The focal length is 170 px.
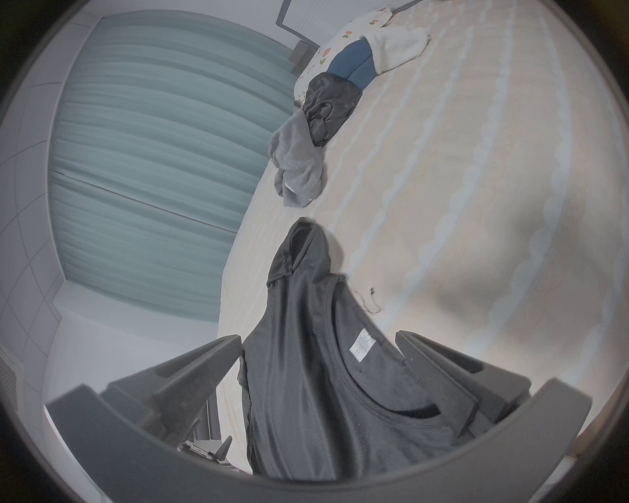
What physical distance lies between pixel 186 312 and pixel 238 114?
2.500 meters

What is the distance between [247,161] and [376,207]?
144.9 centimetres

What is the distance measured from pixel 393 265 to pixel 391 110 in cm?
25.6

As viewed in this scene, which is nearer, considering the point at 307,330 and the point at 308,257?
the point at 307,330

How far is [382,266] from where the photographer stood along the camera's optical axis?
17.5cm

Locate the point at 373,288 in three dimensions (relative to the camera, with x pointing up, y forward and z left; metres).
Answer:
(-0.040, 0.176, -0.065)

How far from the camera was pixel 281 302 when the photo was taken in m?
0.319

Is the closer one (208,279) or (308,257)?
(308,257)

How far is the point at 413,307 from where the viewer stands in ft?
0.443

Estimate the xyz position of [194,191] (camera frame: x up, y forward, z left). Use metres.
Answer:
(0.535, 1.261, 1.059)

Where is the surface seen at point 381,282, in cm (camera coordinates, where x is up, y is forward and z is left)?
(-3.2, 17.0, -7.2)

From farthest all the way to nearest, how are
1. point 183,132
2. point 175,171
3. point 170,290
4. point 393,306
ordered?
1. point 170,290
2. point 175,171
3. point 183,132
4. point 393,306

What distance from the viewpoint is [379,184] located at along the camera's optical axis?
204 millimetres

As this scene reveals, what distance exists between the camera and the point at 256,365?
0.361 meters

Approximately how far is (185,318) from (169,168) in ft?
6.808

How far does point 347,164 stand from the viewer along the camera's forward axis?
0.277m

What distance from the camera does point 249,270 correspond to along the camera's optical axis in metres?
0.619

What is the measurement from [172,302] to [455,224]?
2.758 m

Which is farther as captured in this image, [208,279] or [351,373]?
[208,279]

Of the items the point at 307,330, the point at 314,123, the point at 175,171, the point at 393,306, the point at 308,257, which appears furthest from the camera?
the point at 175,171

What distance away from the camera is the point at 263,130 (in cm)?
117.9

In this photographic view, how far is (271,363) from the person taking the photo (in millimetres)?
307

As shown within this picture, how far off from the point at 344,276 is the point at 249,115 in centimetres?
150.9
